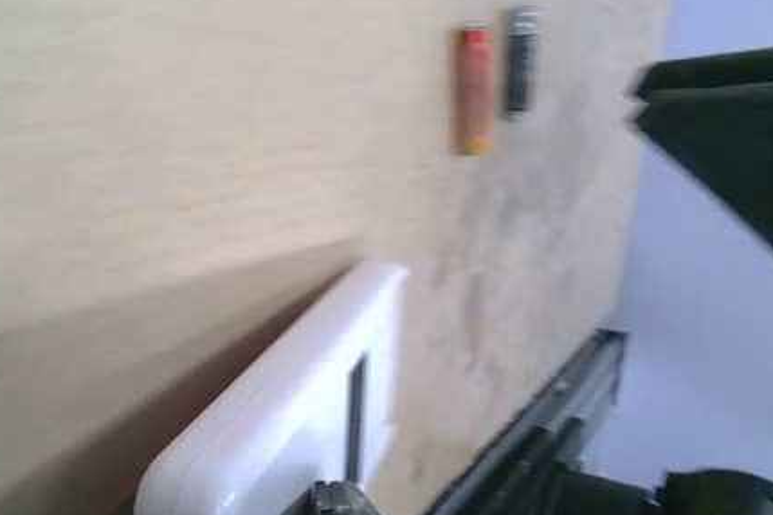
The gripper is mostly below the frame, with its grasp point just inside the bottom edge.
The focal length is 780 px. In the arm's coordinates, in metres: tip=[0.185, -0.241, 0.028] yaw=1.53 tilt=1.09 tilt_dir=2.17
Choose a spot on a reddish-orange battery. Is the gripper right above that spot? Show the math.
Reddish-orange battery: pixel (476, 99)
Going straight down, the gripper lands at: (247, 495)
Gap right in the image ≈ 0.157 m
Gap up in the image ≈ 0.080 m
Image right, in the arm's axes = (cos(yaw), sin(yaw)) = (cos(1.53), sin(1.53)) = (0.041, 0.999)
Image up, in the arm's axes = (-sin(yaw), cos(yaw)) = (-0.999, 0.041)
Move = gap right × image right + gap up × image up = 0.157 × (0.041, 0.999) + 0.080 × (-0.999, 0.041) = (-0.073, 0.160) m
Target = tip + move = (0.185, -0.241) + (-0.073, 0.160) = (0.112, -0.081) m
Length of the move = √((-0.073)² + 0.160²) = 0.176 m
Lined up (within 0.02 m)? 0.176 ≥ 0.02, so no
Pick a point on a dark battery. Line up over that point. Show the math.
Dark battery: pixel (523, 18)
Going straight down, the gripper lands at: (247, 495)
Gap right in the image ≈ 0.204 m
Gap up in the image ≈ 0.112 m
Image right, in the arm's axes = (cos(yaw), sin(yaw)) = (cos(1.53), sin(1.53)) = (0.041, 0.999)
Image up, in the arm's axes = (-sin(yaw), cos(yaw)) = (-0.999, 0.041)
Move = gap right × image right + gap up × image up = 0.204 × (0.041, 0.999) + 0.112 × (-0.999, 0.041) = (-0.104, 0.208) m
Target = tip + move = (0.185, -0.241) + (-0.104, 0.208) = (0.081, -0.033) m
Length of the move = √((-0.104)² + 0.208²) = 0.233 m
Lined up already (within 0.02 m)? 0.233 ≥ 0.02, so no
